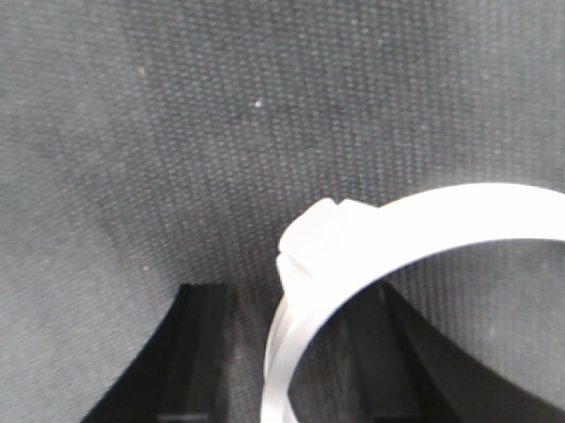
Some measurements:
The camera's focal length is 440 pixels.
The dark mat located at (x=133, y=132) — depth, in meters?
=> Approx. 0.114 meters.
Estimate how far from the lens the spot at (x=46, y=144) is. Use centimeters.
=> Approx. 11.5 centimeters.
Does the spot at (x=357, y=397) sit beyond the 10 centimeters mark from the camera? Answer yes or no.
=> No.
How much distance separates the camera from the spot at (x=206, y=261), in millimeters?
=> Approx. 124 millimeters.
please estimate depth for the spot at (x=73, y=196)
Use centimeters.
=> Approx. 12.1 centimeters.
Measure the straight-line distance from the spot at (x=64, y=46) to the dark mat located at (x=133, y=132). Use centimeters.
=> Approx. 2.6 centimeters.
